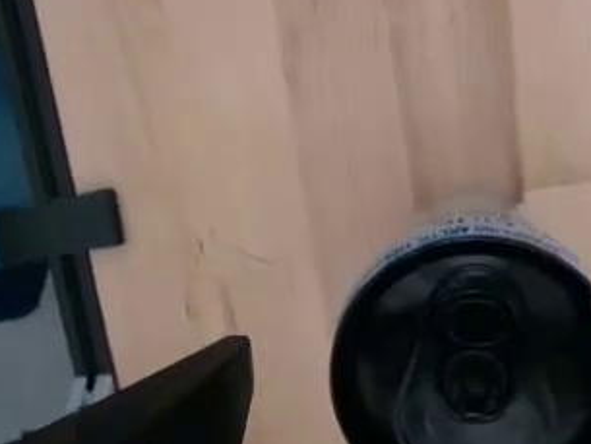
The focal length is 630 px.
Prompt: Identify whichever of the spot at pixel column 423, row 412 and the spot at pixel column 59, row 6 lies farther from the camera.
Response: The spot at pixel column 59, row 6.

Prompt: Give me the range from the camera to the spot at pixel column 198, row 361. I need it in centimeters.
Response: About 9.6cm.

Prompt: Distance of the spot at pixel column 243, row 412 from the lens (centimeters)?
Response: About 10.2cm.

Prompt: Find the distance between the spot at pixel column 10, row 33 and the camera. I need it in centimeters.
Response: About 30.0cm.

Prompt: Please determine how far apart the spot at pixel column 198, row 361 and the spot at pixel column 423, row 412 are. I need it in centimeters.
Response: About 4.3cm.

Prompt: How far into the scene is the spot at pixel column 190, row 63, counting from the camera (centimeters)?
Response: About 28.1cm.

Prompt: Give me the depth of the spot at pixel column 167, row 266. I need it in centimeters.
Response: About 29.3cm.

